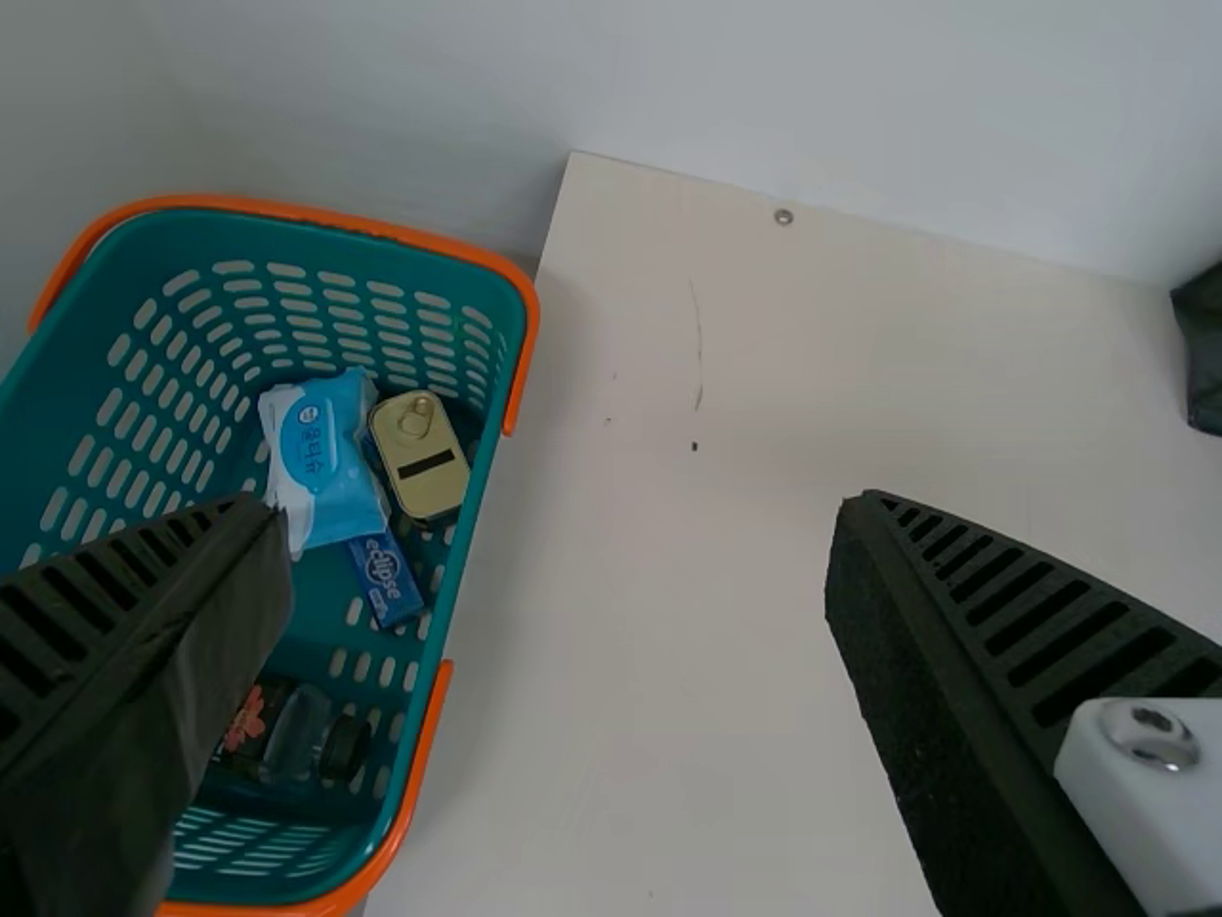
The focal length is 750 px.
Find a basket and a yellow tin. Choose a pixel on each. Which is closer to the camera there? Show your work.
Basket: pixel (501, 287), depth ≈ 46.7 cm
Yellow tin: pixel (419, 453), depth ≈ 56.0 cm
Depths: 46.7 < 56.0
Closer: basket
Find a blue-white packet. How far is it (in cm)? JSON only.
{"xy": [325, 459], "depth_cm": 53.9}
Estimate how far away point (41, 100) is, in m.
0.484
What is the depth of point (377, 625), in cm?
54.3
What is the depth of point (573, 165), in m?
0.570
